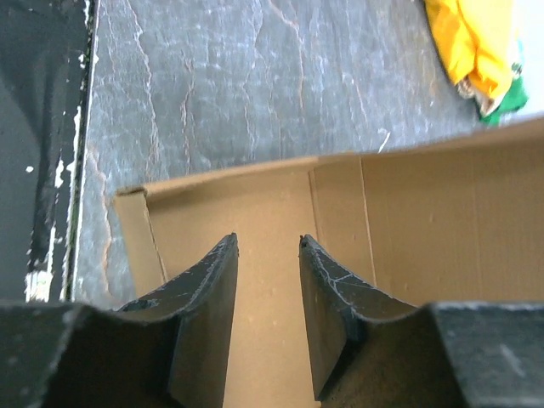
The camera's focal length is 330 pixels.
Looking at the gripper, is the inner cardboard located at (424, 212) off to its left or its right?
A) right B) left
A
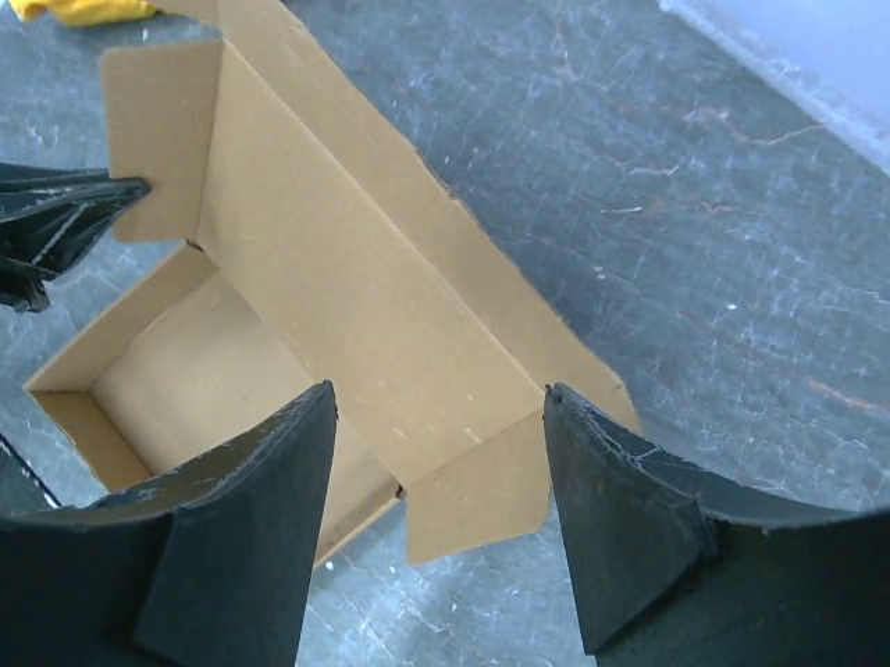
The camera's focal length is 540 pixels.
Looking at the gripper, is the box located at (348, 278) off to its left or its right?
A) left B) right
A
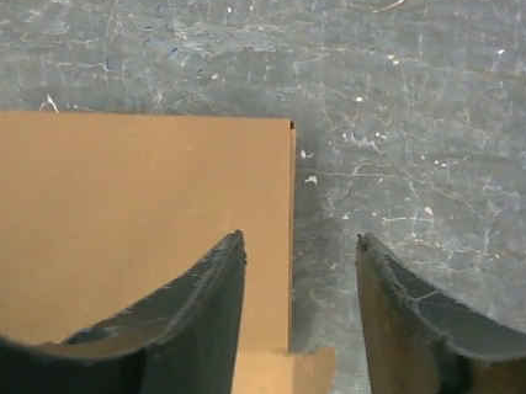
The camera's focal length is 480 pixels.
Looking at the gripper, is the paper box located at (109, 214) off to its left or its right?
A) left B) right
A
